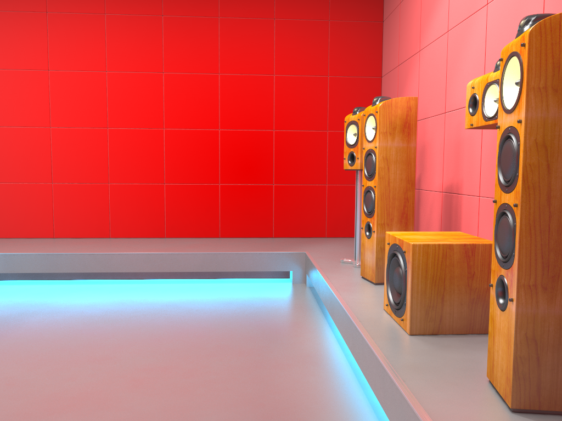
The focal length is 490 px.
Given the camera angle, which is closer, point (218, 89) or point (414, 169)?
point (414, 169)

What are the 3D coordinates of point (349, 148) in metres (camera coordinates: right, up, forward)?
(0.46, 0.41, 3.25)

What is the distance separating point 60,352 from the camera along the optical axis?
2342 millimetres

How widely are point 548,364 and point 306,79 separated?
361cm

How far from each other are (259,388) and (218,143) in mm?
2868

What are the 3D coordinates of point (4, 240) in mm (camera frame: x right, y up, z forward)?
(-2433, -263, 4285)

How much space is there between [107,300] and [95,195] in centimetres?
146

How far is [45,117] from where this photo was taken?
434 centimetres

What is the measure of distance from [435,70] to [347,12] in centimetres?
156

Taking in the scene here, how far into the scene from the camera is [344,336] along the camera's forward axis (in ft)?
7.34

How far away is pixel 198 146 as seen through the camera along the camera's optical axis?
175 inches

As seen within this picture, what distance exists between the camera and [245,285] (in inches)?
147

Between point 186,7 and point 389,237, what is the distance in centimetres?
320

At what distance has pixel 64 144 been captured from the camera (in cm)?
437

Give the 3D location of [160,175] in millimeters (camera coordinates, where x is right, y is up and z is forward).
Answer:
(-1101, 319, 4449)

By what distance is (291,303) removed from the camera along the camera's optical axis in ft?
10.6

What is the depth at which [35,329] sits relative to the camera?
2.68 meters

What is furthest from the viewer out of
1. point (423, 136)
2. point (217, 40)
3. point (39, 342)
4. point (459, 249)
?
point (217, 40)

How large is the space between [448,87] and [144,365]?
235cm

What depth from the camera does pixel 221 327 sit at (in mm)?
2734

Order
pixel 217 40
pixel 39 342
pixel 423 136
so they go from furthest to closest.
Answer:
pixel 217 40 → pixel 423 136 → pixel 39 342

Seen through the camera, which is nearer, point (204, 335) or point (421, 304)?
point (421, 304)
